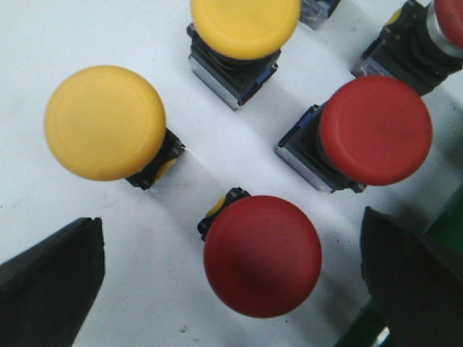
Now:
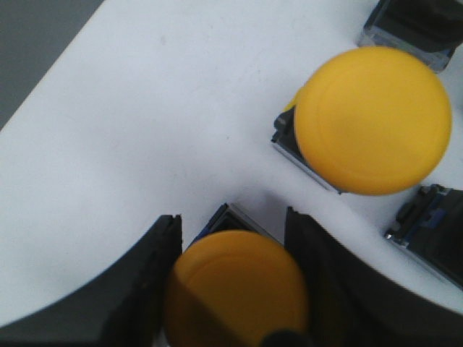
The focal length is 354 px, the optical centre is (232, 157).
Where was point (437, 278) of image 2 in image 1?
[314, 188]
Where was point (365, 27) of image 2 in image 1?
out of view
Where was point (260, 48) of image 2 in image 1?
out of view
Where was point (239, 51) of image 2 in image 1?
out of view
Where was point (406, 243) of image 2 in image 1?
[285, 143]
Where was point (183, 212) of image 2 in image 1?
hidden
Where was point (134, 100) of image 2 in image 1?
[72, 18]
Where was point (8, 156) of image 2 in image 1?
out of view
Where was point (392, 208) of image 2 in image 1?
[284, 130]
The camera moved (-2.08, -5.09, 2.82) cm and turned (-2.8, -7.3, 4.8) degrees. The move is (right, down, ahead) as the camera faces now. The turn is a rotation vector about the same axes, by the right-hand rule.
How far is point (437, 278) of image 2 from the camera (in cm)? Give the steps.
Match in image 1: (314, 188)
Lens distortion: small
Without the rotation = (314, 188) rotated by (2.8, 7.3, -4.8) degrees = (365, 162)
Parallax in y = 162 − 278 = -116 px
Pixels from centre = 162 − 157 = 5 px
Depth = (focal length × move down − pixels from centre × move ahead) / parallax = (354 × (-5.09) − 5 × 2.82) / (-116) = (-1801.86 − 14.1) / (-116) = -1815.96 / (-116) = 15.7 cm
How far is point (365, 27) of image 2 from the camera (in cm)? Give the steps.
Match in image 1: out of view, so can't triangulate
Estimated depth ≈ 15.1 cm
